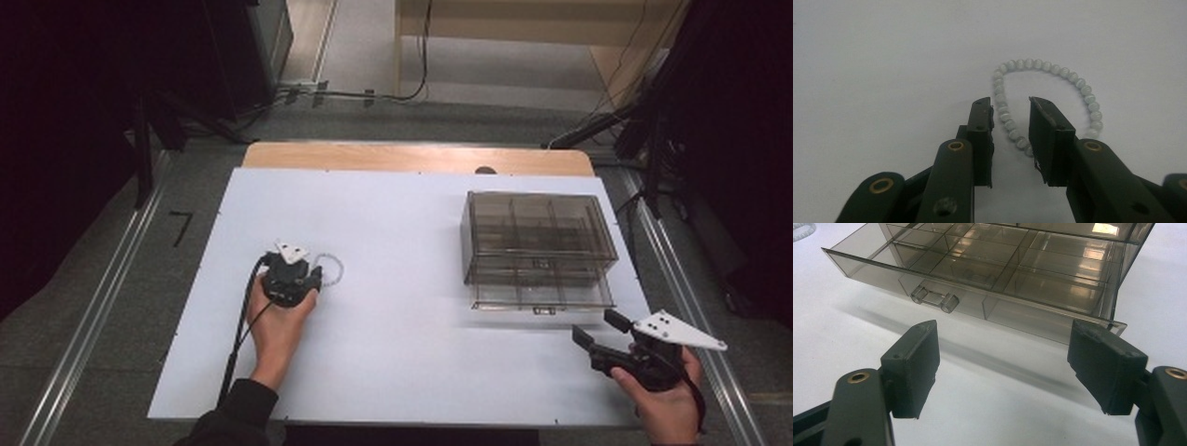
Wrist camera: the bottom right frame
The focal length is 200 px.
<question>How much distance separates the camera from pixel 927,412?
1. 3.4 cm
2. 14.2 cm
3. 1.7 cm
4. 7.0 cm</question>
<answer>2</answer>
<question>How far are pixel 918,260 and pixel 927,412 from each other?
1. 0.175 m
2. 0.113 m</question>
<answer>1</answer>
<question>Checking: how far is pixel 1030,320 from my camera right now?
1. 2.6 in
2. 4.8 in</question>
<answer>2</answer>
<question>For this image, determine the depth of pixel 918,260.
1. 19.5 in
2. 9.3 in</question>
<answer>2</answer>
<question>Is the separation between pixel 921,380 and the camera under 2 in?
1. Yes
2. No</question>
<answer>2</answer>
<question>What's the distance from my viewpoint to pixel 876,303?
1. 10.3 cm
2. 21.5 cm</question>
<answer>2</answer>
